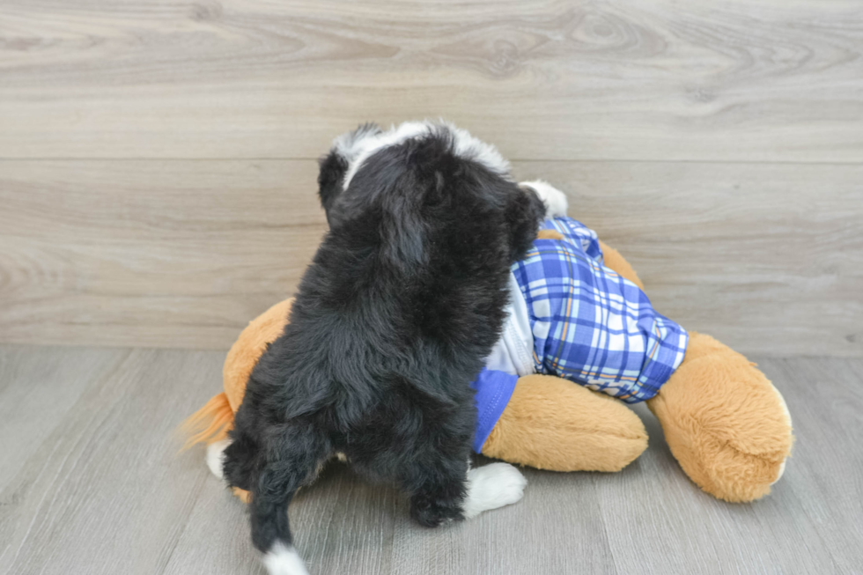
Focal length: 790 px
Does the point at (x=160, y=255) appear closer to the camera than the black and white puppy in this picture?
No
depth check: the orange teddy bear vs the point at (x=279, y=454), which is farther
The orange teddy bear is deeper.
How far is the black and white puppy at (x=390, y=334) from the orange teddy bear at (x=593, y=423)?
The distance is about 20 cm.
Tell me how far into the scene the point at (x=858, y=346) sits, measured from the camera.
Its depth is about 82 cm.
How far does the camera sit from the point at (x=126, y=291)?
Roughly 85 cm.
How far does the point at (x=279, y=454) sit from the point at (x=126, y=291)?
Around 40 cm.
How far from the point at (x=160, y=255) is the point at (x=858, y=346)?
It's about 73 cm.
